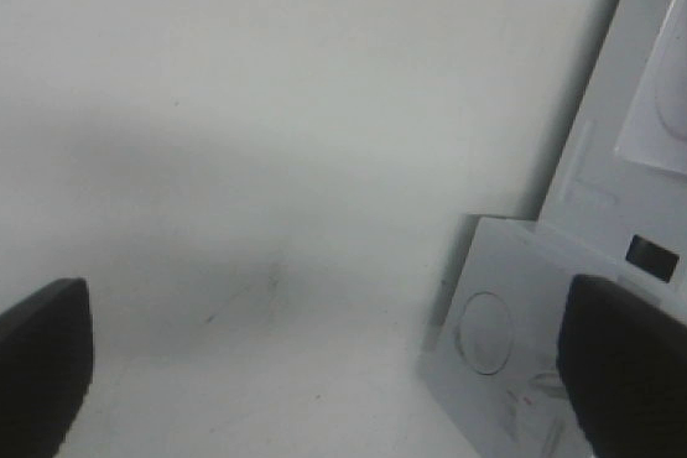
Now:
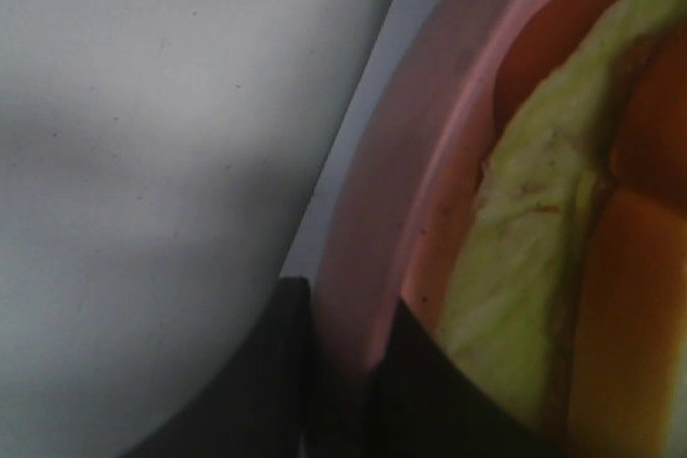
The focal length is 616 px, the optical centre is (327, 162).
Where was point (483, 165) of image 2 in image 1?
out of view
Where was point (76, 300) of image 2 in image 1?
[503, 19]
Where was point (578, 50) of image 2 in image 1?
out of view
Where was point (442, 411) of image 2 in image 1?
on the gripper
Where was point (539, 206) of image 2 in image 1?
out of view
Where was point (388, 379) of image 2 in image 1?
on the gripper
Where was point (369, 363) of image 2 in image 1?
on the gripper
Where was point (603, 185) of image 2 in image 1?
out of view
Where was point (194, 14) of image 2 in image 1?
out of view
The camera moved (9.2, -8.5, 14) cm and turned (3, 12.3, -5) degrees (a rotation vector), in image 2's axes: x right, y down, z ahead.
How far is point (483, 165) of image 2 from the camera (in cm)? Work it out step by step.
Same point in image 1: out of view, so can't triangulate
Estimated depth: about 12.1 cm
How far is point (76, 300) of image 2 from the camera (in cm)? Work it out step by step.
Same point in image 1: (503, 19)
Lens distortion: small
With the camera's turn undone = (503, 19) rotated by (-3, -12.3, 5) degrees = (375, 67)
Disparity in x = 375 - 76 = 299 px
Pixels from centre = 375 - 327 = 48 px
Depth = (focal length * move right - pixels from centre * move ahead) / disparity = (616 * 9.2 - 48 * 14) / 299 = (5667.2 - 672) / 299 = 4995.2 / 299 = 16.7 cm
